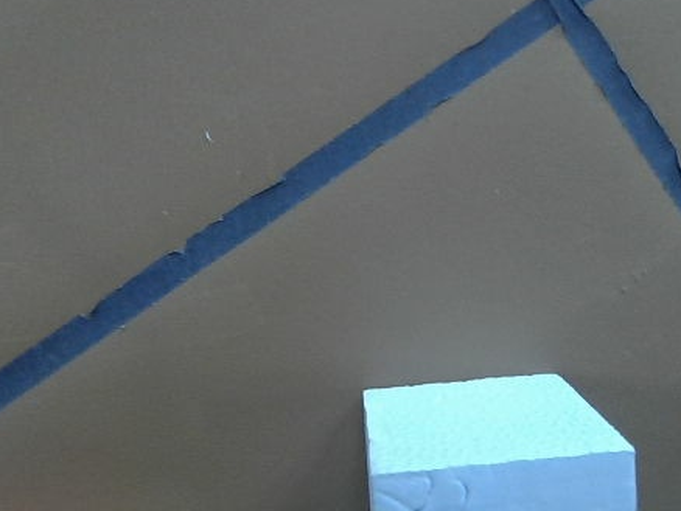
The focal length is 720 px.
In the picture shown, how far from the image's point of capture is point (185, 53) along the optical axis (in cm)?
20.7

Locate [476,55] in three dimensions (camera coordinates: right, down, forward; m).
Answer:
(0.040, -0.059, 0.207)

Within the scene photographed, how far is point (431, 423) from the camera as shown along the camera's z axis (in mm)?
186

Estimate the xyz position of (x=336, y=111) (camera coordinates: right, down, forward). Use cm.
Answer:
(-0.1, -4.2, 20.9)

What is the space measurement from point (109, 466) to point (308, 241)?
88mm

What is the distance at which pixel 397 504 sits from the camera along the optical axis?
160 millimetres

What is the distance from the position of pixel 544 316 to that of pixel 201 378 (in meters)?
0.103

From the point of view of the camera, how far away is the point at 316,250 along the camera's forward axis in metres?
0.213

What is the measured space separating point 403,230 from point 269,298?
4.4 centimetres

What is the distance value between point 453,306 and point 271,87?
84 millimetres

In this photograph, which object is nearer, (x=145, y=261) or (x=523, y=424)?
(x=523, y=424)

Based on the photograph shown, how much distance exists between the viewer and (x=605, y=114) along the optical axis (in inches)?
8.24

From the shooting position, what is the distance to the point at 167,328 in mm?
215

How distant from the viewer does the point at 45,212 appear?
0.212m

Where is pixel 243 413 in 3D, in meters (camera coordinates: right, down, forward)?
(-0.028, 0.047, 0.218)

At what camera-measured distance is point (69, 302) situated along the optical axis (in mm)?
214

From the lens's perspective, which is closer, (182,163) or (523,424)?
(523,424)

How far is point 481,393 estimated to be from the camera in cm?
20.5

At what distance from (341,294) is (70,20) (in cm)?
10.9

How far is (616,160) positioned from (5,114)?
0.177m

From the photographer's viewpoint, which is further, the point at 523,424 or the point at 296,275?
the point at 296,275
